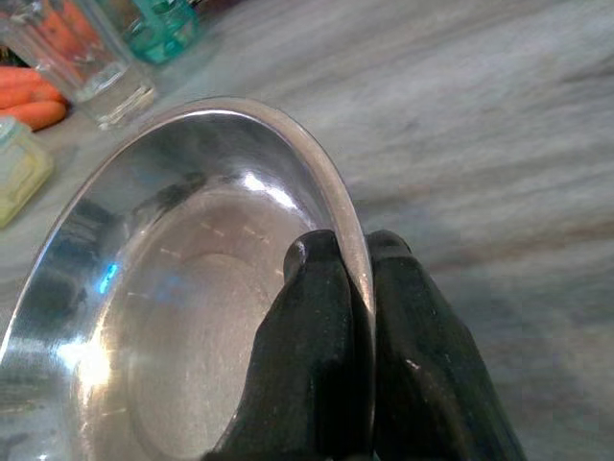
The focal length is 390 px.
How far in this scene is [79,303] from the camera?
0.17 m

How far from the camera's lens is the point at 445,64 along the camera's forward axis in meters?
0.18

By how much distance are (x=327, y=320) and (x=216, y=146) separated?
0.10m

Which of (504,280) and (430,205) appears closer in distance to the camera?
(504,280)

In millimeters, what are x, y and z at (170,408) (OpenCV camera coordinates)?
(-49, 66, 137)

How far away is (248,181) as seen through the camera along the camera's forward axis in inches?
5.99

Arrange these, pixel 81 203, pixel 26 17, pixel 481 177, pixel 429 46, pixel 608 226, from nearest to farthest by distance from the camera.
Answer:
pixel 608 226 → pixel 481 177 → pixel 81 203 → pixel 429 46 → pixel 26 17

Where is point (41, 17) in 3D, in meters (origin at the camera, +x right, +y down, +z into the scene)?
(-0.183, -0.142, 0.267)

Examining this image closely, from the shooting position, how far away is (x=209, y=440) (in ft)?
0.40

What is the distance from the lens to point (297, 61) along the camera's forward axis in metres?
0.24

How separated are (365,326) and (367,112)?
0.441 feet

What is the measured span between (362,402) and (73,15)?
1.071 feet

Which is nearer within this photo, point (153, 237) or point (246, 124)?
point (246, 124)

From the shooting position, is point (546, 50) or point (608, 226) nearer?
point (608, 226)

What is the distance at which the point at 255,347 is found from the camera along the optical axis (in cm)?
6.5

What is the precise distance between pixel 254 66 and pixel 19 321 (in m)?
0.20

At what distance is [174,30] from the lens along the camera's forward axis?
0.35 m

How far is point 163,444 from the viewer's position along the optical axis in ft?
0.43

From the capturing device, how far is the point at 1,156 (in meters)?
0.28

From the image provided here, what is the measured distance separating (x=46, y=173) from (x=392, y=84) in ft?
0.92

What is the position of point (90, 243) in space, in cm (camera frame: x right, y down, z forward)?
(-9.4, 0.8, 16.7)

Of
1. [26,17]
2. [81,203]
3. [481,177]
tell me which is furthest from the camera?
[26,17]

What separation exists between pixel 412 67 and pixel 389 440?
0.568ft
